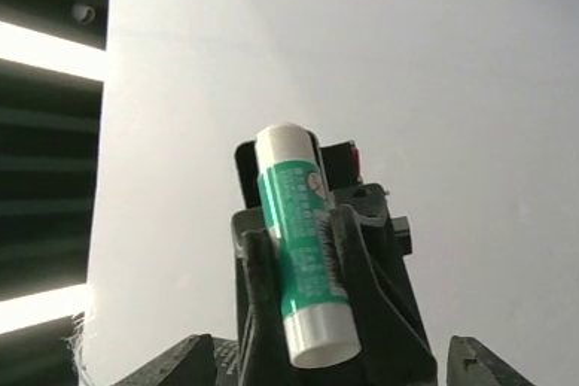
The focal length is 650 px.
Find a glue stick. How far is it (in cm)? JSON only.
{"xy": [301, 267], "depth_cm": 17.8}
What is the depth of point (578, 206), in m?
0.645
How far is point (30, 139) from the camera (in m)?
2.231
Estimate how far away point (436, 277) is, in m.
0.700
